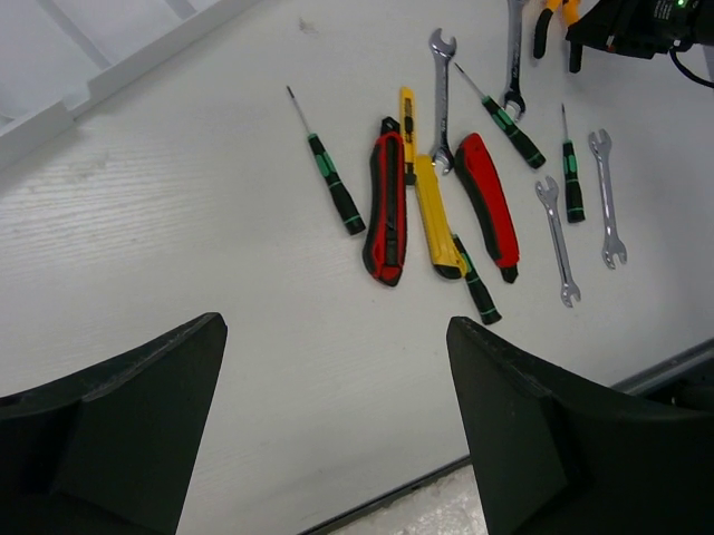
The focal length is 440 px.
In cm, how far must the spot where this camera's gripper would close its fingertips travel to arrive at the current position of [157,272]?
24.1

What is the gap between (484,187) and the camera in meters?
0.44

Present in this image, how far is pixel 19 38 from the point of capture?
315 mm

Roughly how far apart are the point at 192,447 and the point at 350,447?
11.26 inches

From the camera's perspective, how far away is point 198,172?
1.172 ft

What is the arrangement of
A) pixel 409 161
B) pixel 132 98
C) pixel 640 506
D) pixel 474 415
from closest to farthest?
pixel 640 506 < pixel 474 415 < pixel 132 98 < pixel 409 161

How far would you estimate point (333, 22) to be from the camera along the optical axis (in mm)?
414

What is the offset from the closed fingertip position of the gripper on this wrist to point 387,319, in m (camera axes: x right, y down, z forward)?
(0.038, 0.025, 0.258)

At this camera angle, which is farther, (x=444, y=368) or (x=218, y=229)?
(x=444, y=368)

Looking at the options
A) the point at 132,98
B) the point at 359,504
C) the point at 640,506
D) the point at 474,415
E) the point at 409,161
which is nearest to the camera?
the point at 640,506

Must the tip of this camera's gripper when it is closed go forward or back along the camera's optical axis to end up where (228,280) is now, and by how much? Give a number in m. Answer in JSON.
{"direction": "forward", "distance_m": 0.209}

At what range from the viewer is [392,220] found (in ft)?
1.31

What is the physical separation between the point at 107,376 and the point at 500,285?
1.385 ft

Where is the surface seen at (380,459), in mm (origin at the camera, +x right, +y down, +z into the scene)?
(26, 168, 393)

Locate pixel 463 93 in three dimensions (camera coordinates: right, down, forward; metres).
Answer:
(0.119, -0.194, 0.462)

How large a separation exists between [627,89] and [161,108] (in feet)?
1.85

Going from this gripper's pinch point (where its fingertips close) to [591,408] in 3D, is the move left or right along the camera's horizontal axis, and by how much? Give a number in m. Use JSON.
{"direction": "right", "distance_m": 0.044}

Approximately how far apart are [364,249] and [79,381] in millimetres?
321

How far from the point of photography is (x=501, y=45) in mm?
488

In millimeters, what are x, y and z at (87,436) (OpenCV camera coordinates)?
(-45, 27, 73)

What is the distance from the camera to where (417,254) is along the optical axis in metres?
0.42

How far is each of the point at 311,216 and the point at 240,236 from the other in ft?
0.21

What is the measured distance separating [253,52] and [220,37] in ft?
0.10

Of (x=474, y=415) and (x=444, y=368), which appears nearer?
(x=474, y=415)

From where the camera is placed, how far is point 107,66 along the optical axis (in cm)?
33.5

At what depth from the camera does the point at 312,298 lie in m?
0.38
